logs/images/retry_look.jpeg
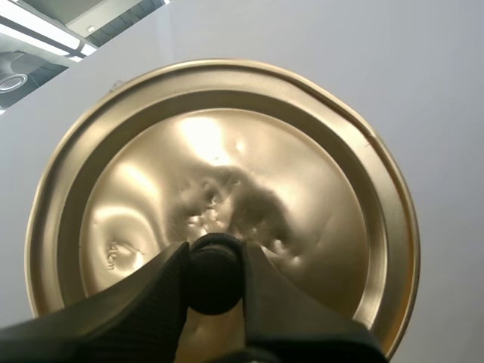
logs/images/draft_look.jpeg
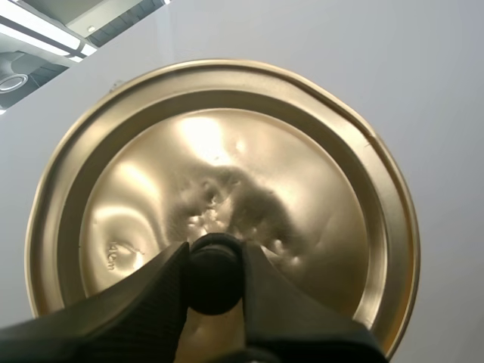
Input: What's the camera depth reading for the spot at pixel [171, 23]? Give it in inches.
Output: 13.3
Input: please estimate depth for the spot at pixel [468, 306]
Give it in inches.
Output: 15.0
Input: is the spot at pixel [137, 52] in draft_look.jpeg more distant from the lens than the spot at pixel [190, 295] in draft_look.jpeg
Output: yes
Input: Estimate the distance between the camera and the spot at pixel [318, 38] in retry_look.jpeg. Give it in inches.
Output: 12.8
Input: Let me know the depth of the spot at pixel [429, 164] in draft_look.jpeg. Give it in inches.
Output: 13.3
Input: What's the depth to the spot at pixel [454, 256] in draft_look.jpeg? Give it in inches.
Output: 14.7
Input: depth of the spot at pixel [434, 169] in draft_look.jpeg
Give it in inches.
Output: 13.4
